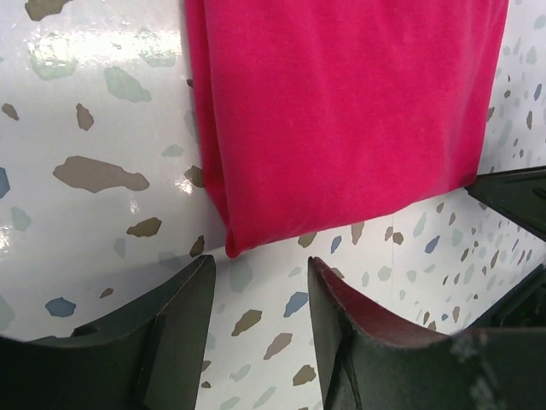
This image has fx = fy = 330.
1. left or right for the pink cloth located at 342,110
right
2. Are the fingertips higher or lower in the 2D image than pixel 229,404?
higher
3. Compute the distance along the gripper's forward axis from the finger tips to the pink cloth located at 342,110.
approx. 5.3 cm
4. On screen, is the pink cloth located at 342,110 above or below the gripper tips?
above
